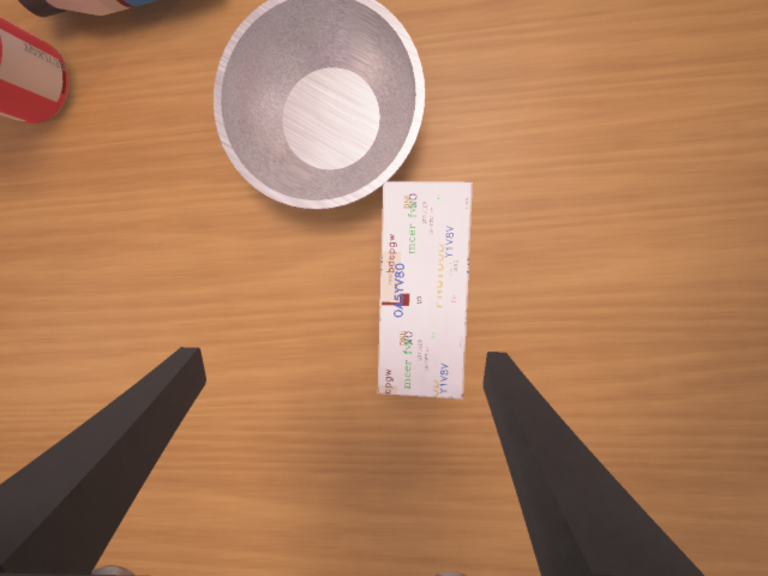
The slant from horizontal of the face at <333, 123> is 0°.
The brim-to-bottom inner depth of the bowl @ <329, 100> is 31 millimeters.
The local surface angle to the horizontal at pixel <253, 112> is 46°.
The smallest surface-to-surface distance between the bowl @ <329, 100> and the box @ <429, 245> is 7 millimeters.
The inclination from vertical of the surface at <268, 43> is 31°.
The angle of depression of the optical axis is 82°.
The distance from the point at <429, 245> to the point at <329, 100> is 128 millimeters.
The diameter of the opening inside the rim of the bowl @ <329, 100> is 105 millimeters.
